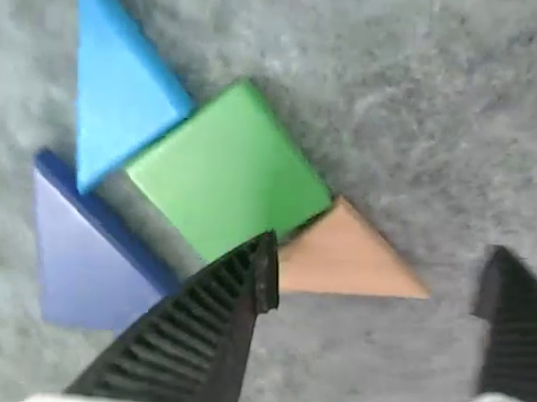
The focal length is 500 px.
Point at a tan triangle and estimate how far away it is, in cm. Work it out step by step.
Location: (340, 262)
Endpoints: (353, 293), (356, 208)
Apparent span = √((356 − 353)² + (293 − 208)²) = 85 px
Actual span ≈ 2.3 cm
Distance from the camera = focal length × actual span / apparent span = 500 × 2.3 / 85 = 13.5 cm
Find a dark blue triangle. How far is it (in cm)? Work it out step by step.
Location: (82, 260)
Endpoints: (39, 286), (113, 213)
Apparent span = √((113 − 39)² + (286 − 213)²) = 104 px
Actual span ≈ 2.8 cm
Distance from the camera = focal length × actual span / apparent span = 500 × 2.8 / 104 = 13.5 cm
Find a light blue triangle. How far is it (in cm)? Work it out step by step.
Location: (114, 82)
Endpoints: (77, 82), (180, 82)
Apparent span = 180 − 77 = 103 px
Actual span ≈ 2.2 cm
Distance from the camera = focal length × actual span / apparent span = 500 × 2.2 / 103 = 10.7 cm
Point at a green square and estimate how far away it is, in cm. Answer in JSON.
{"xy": [231, 171], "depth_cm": 11.8}
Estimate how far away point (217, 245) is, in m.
0.126
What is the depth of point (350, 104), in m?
0.120
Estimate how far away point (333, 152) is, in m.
0.124
